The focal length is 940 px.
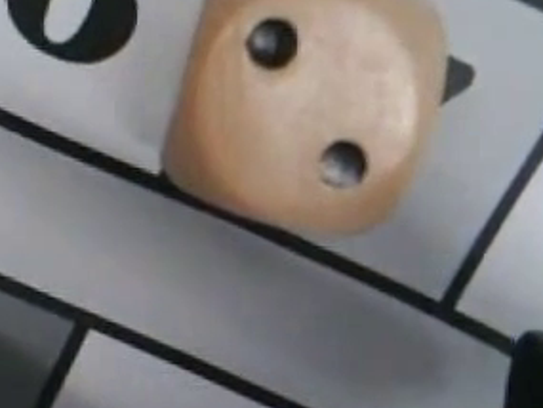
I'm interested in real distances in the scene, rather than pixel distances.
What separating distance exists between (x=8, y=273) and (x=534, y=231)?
76 mm

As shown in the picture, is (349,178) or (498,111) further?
(498,111)

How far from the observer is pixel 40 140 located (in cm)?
13.1

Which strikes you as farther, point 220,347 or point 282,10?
point 220,347

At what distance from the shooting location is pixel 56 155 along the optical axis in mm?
132

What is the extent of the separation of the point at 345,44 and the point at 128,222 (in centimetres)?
4.6

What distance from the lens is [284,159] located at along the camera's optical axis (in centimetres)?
10.8

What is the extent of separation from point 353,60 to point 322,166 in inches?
0.50

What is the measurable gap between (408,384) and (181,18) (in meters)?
0.063

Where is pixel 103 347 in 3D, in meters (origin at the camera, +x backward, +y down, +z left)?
(-0.138, 0.021, 0.025)

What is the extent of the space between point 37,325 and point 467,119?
0.226 ft

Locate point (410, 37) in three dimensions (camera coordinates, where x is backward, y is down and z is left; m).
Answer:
(-0.107, -0.019, -0.015)

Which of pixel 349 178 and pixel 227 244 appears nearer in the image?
pixel 349 178

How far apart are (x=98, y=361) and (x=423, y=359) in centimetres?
4.8

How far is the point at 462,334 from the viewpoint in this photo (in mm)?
143

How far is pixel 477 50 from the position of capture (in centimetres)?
13.4

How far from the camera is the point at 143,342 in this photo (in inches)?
5.45

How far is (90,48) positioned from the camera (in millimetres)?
129

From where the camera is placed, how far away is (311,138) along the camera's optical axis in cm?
10.7

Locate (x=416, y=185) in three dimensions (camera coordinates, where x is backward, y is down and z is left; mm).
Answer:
(-137, -3, -21)

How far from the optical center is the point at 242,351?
140mm
